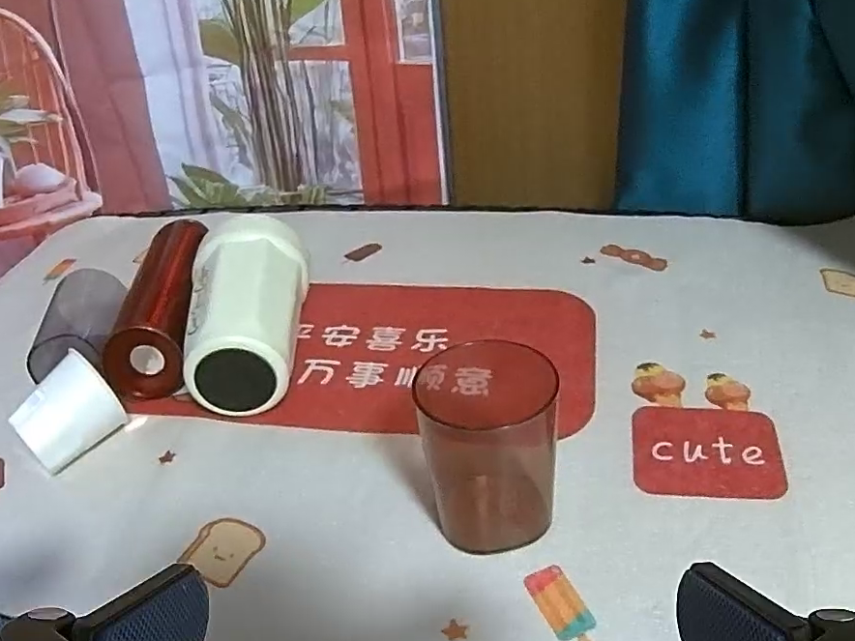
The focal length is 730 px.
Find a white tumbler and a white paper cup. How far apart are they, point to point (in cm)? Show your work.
White tumbler: at (244, 327), depth ≈ 43.4 cm
White paper cup: at (68, 421), depth ≈ 42.1 cm
Offset in the image plane ≈ 13.2 cm
Depth offset = 43.4 - 42.1 = 1.3 cm
Total distance = √(offset in the image plane² + depth offset²) = √(13.2² + 1.3²) = 13.3 cm
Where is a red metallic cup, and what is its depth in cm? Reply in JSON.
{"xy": [157, 324], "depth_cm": 47.3}
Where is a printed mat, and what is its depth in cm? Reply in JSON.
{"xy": [814, 554], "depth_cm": 34.7}
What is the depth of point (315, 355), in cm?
52.1
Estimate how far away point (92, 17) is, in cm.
76.1
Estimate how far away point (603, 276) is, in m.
0.58
